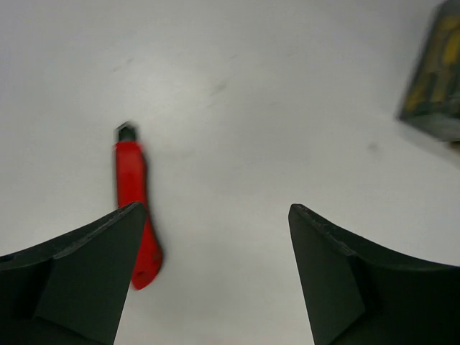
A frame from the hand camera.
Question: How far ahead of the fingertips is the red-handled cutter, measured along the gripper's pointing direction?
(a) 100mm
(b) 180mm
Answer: (a)

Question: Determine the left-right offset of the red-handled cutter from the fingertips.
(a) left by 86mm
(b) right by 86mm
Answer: (a)

